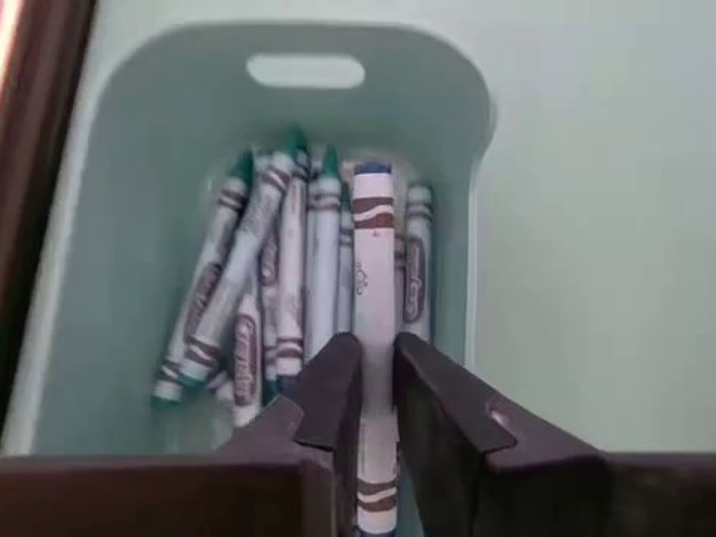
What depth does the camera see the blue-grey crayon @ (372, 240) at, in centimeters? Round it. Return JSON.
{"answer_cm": 12}

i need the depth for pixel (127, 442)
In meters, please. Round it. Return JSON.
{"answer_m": 0.13}

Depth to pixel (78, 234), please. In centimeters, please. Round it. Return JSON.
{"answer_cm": 11}

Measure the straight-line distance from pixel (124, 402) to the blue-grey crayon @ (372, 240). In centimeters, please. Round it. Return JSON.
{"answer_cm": 8}

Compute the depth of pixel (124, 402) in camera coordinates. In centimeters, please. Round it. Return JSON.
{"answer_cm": 13}

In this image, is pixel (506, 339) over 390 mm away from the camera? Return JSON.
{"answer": false}

